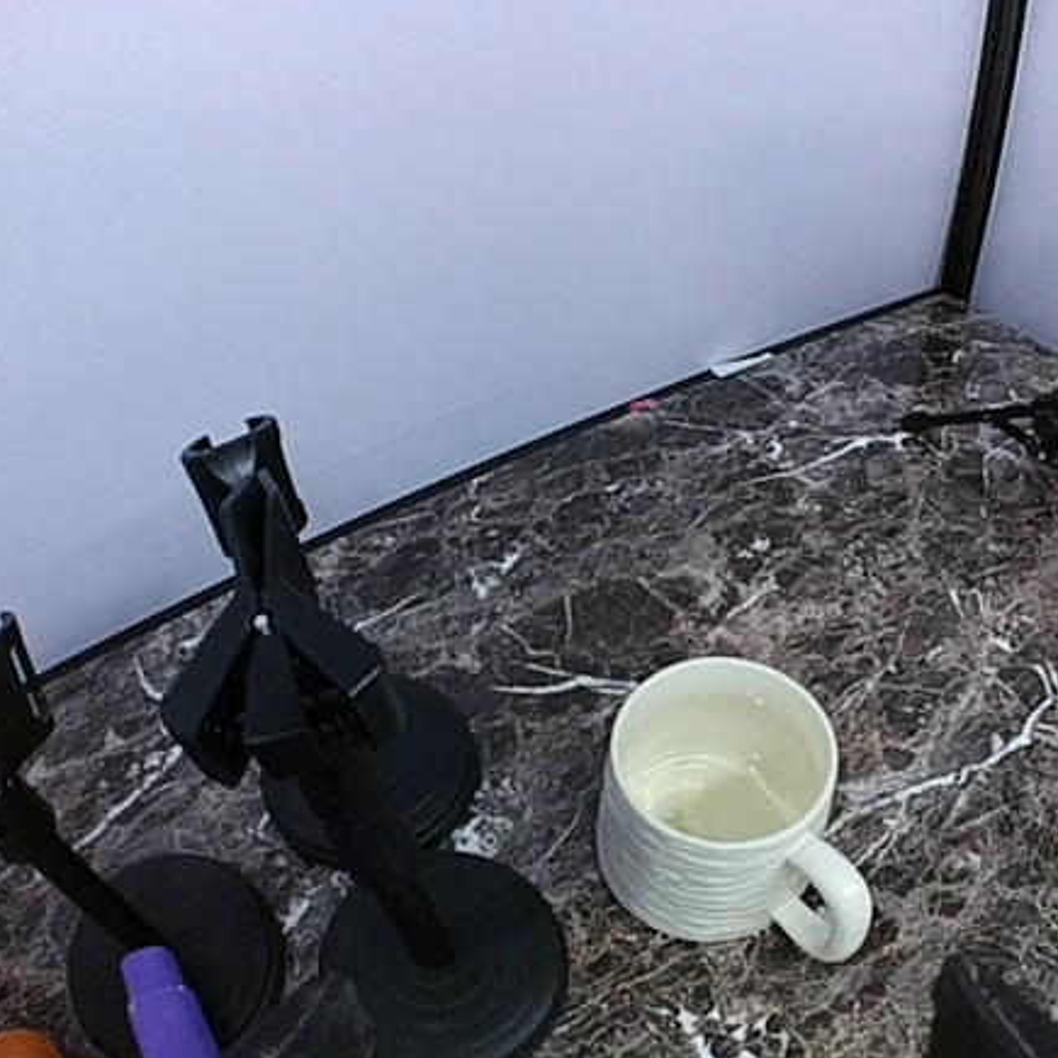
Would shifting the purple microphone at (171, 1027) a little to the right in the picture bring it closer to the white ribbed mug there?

yes

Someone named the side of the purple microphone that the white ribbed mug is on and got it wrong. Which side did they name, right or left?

left

